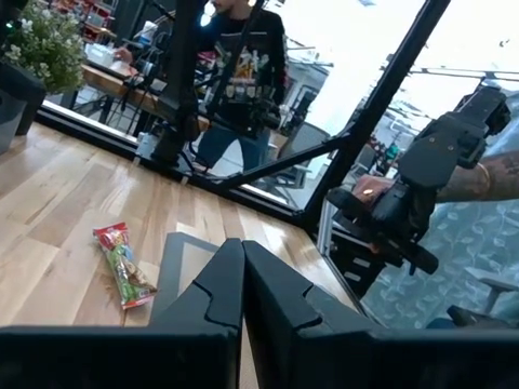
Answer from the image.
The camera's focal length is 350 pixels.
Suppose the wrapper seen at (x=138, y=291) stays put and the gripper edges right from the camera's view. Does the gap between them shrink?
=> No.
One statement says the wrapper is right of the image centre; another says it is left. Which should be accepted, the first or the second?
=> The second.
